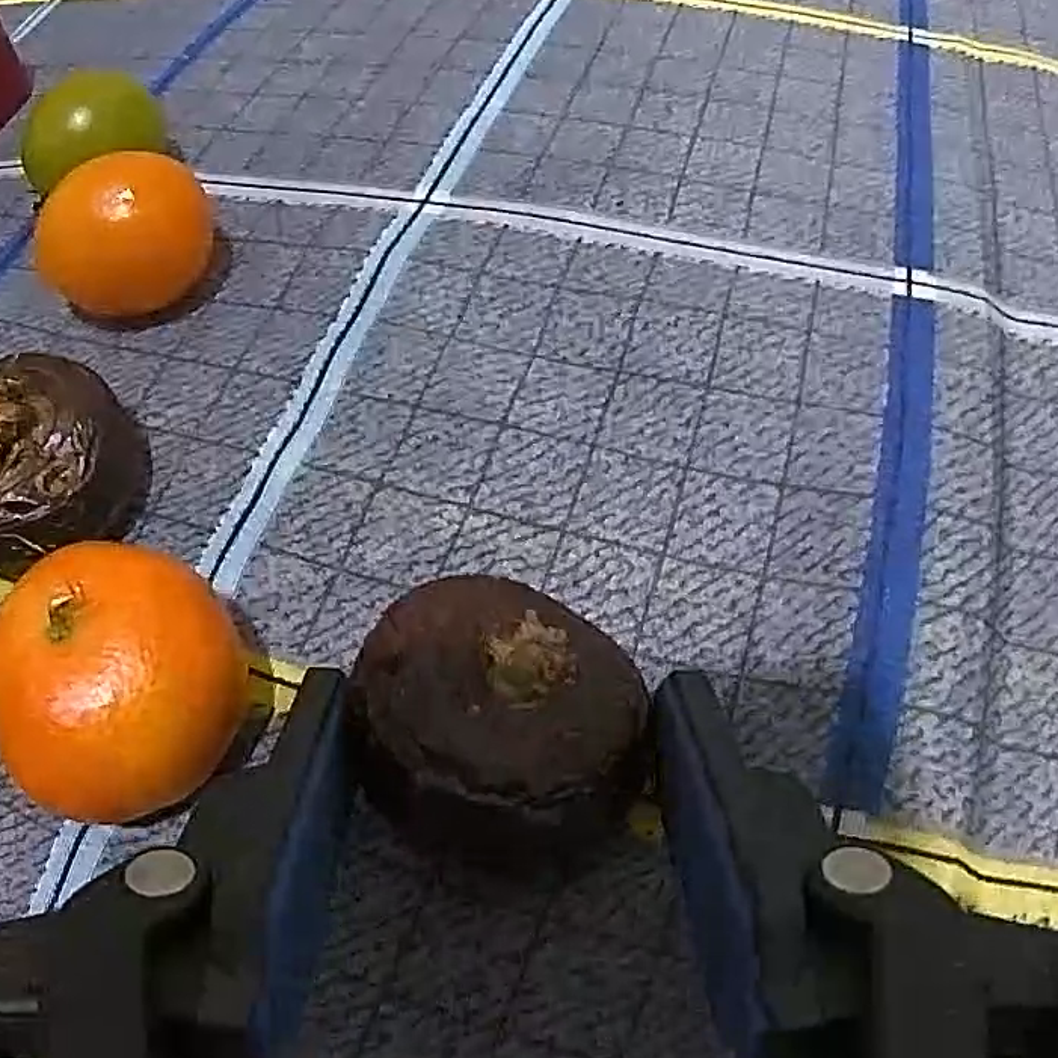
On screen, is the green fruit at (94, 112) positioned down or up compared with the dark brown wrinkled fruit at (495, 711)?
Up
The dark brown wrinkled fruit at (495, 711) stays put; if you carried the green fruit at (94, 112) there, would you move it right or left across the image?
Right
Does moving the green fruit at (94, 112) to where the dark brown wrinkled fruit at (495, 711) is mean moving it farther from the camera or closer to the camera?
Closer
